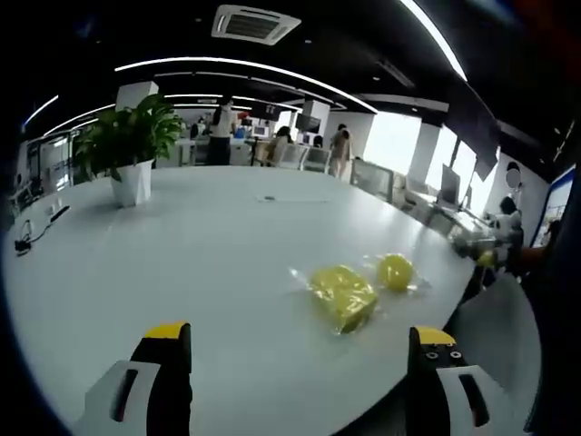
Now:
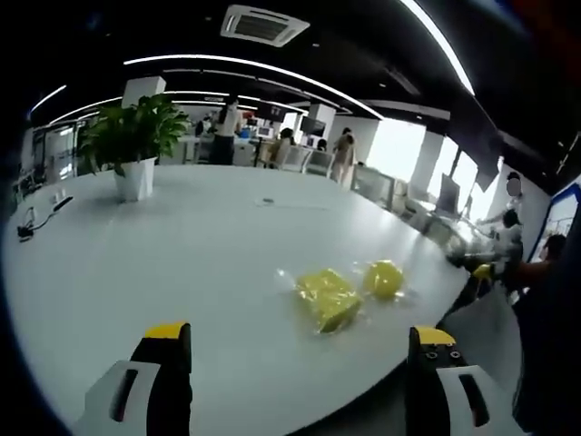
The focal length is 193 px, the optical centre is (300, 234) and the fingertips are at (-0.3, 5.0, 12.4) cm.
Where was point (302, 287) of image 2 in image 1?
[317, 286]
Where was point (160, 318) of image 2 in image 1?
[160, 318]
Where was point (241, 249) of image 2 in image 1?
[247, 248]
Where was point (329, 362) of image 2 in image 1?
[351, 362]
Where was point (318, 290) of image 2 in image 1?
[333, 288]
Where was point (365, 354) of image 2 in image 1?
[385, 351]
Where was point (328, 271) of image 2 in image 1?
[341, 267]
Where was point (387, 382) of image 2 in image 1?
[405, 380]
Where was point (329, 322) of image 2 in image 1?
[348, 322]
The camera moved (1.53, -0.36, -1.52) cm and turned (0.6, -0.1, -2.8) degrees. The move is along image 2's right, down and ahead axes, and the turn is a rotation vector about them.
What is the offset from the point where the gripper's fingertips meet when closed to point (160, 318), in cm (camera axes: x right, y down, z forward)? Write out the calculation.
In image 1: (160, 318)
Lens distortion: too large to triangulate
Depth ≈ 18.6 cm
Right of the camera ≈ -18.4 cm
Down from the camera ≈ 11.0 cm
Offset = (right, down, depth) − fingertips = (-18.4, 11.0, 18.6) − (-0.3, 5.0, 12.4) = (-18.1, 6.0, 6.2) cm
Between the fingers? no
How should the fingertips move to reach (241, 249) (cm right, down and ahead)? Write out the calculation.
In image 1: (247, 248)
Lens distortion: small
With the camera's turn undone = (247, 248) rotated by (-0.6, 0.1, 2.8) degrees = (247, 247)
Disparity in x = 247 − 241 = 6 px, too small to triangulate
Depth ≈ 36.4 cm
Right of the camera ≈ -11.4 cm
Down from the camera ≈ 2.8 cm
Offset = (right, down, depth) − fingertips = (-11.4, 2.8, 36.4) − (-0.3, 5.0, 12.4) = (-11.1, -2.2, 24.0) cm
Between the fingers? no
